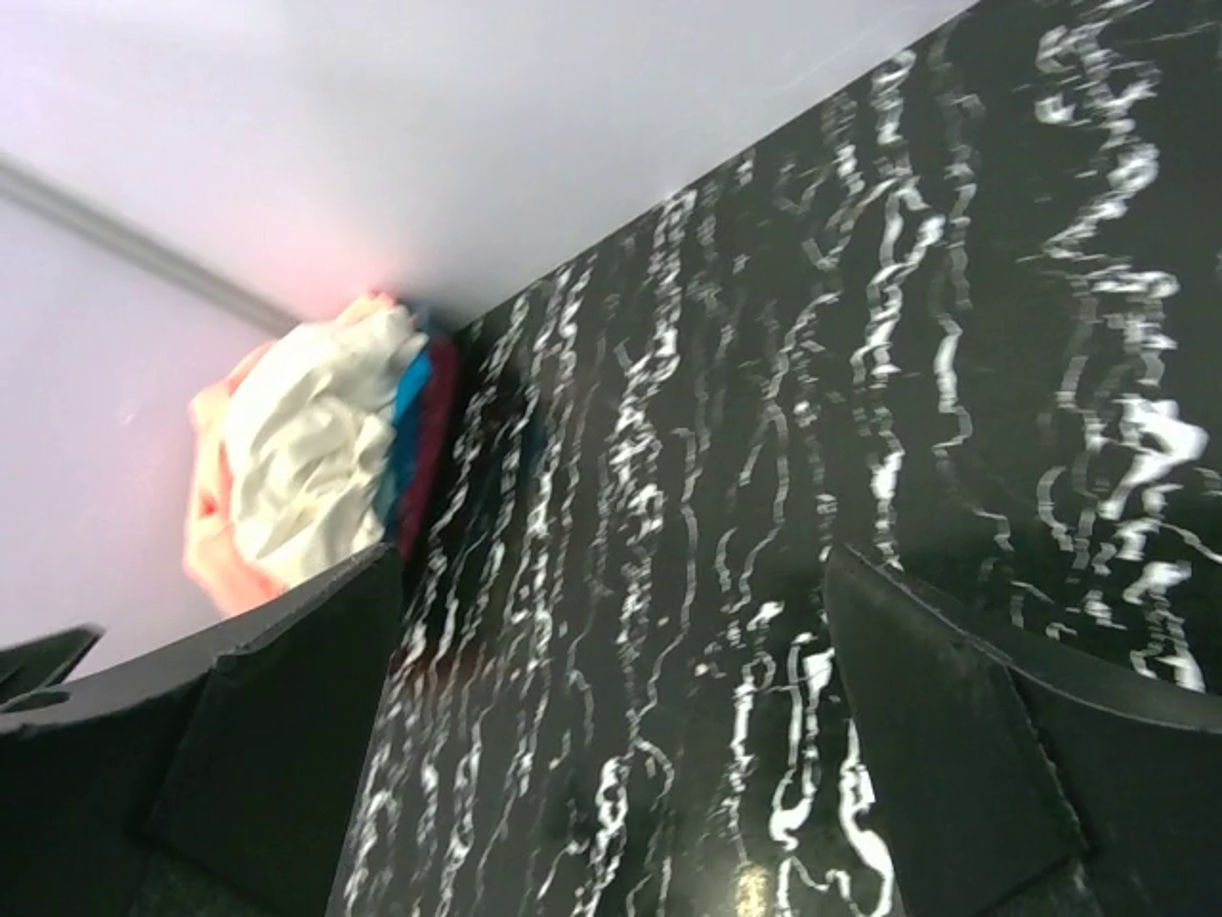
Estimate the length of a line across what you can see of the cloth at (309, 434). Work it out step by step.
Real size ≈ 16.1 cm
Edge pixels: (224, 416), (388, 452)
Apparent size = √((388 - 224)² + (452 - 416)²) = 168 px
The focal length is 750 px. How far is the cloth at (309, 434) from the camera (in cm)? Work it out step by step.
Distance = focal length × real size / apparent size = 750 × 16.1 / 168 = 71.9 cm
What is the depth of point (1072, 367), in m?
0.353
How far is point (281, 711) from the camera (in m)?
0.097
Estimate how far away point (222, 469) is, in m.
0.715
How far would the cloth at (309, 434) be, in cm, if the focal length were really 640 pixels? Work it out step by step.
Distance = focal length × real size / apparent size = 640 × 16.1 / 168 = 61.3 cm
